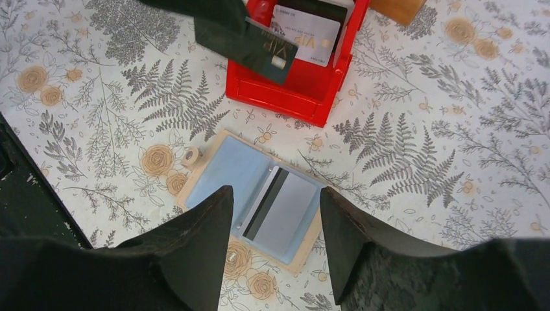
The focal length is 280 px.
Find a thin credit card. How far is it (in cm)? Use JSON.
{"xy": [258, 50], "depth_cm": 21.8}
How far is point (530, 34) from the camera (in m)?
0.370
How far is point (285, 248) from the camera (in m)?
0.297
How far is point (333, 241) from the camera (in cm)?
11.5
